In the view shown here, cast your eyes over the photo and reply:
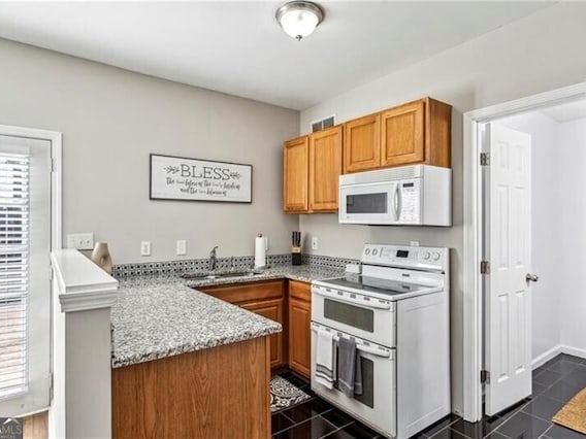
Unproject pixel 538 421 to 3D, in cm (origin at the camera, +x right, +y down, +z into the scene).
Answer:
(170, 140, 242)

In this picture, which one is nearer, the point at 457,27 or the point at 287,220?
the point at 457,27

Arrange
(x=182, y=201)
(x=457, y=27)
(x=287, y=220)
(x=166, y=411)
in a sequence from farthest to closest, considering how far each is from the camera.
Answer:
(x=287, y=220), (x=182, y=201), (x=457, y=27), (x=166, y=411)

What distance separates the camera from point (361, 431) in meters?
2.32

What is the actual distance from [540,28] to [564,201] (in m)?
2.36

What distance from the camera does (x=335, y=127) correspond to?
3.15m

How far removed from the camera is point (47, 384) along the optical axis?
2469mm

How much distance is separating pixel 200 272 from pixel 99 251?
3.10 feet

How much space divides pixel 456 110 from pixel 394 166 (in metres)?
0.59

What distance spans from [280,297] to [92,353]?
228 centimetres

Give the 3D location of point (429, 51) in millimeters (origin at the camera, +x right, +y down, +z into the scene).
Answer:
(1026, -1266, 2610)

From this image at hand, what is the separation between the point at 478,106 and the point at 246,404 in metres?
2.37

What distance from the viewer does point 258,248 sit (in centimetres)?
351

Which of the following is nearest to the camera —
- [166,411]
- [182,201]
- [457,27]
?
[166,411]

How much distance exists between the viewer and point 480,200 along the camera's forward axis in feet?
8.16

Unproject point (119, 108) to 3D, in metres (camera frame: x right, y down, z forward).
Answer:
(-1.44, -0.92, 2.85)

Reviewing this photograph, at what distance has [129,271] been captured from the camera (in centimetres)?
287

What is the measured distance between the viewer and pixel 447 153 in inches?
101

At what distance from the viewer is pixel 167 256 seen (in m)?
3.09

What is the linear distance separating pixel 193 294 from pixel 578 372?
356 cm

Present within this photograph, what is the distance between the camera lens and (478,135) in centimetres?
248

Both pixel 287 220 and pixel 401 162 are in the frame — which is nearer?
pixel 401 162

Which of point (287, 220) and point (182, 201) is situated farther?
point (287, 220)
